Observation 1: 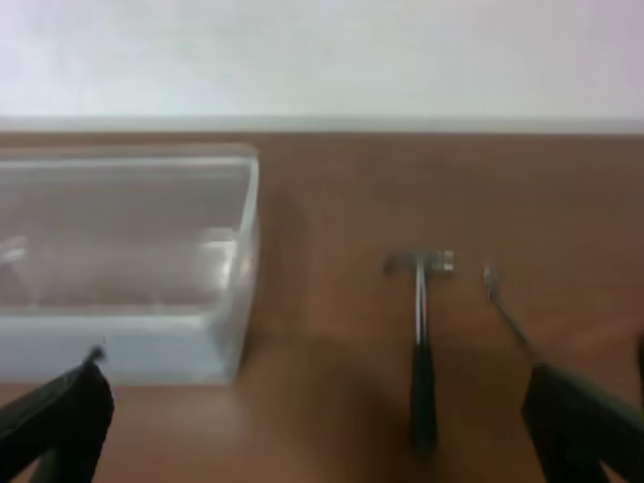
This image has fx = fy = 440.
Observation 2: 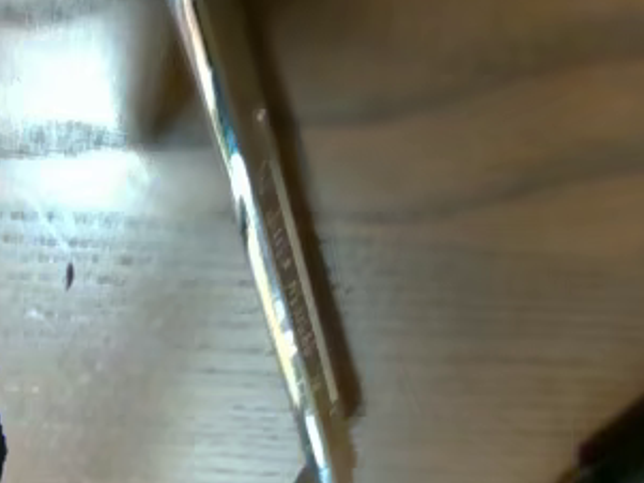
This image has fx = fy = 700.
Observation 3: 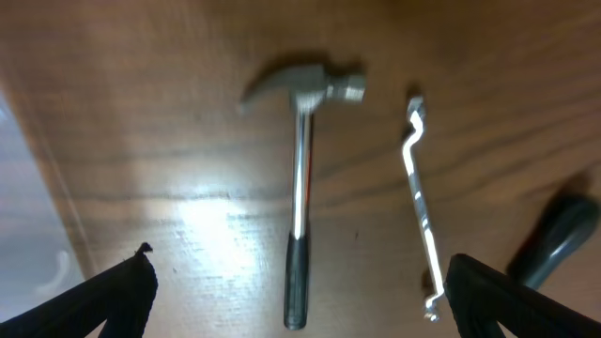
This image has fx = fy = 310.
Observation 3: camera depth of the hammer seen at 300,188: 19.2 centimeters
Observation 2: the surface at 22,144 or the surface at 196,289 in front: the surface at 22,144
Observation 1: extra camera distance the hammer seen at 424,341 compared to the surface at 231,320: 5.9 centimeters
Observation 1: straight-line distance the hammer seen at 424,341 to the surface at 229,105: 40.5 centimeters
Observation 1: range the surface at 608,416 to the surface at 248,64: 55.1 centimeters
